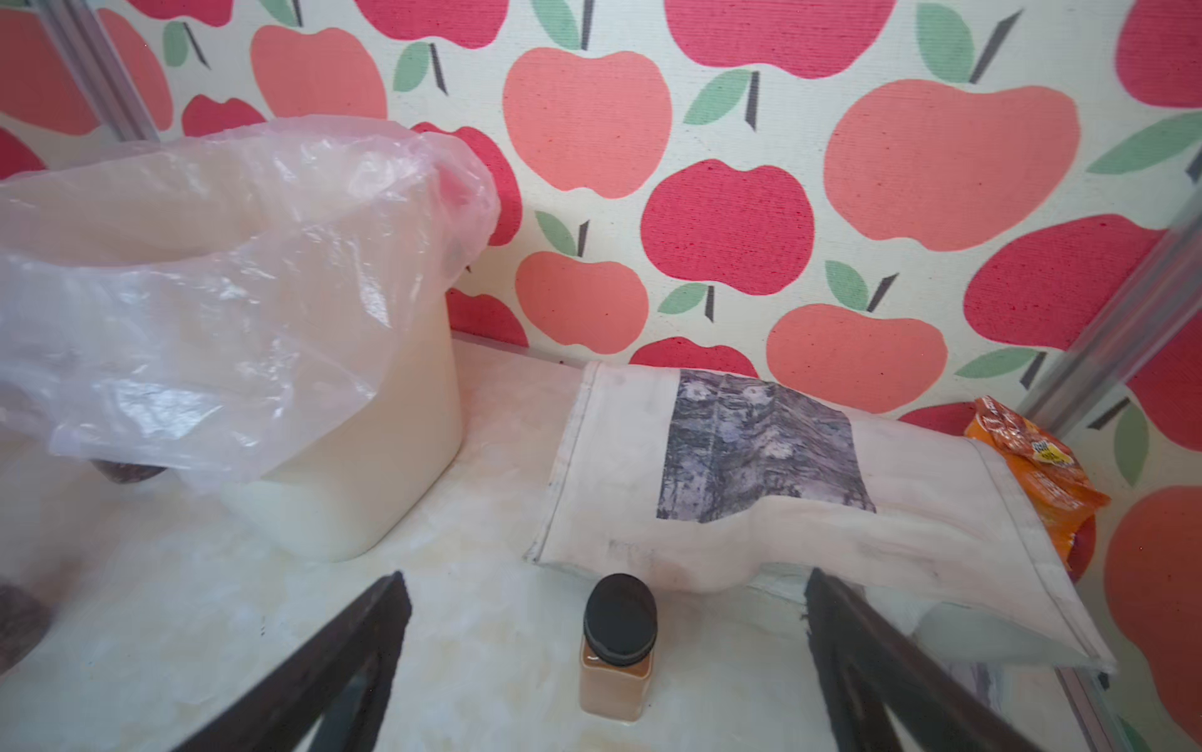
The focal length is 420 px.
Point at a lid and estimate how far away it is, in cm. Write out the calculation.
Position in the image: (620, 612)
Edges: (583, 620), (657, 620)
Size in pixels = 657 - 583 = 74 px
True size ~ 4.2 cm
Distance from the camera = focal length * true size / size in pixels = 420 * 4.2 / 74 = 23.8 cm
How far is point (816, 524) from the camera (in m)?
0.28
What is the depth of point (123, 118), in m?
0.58
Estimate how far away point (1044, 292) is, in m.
0.42
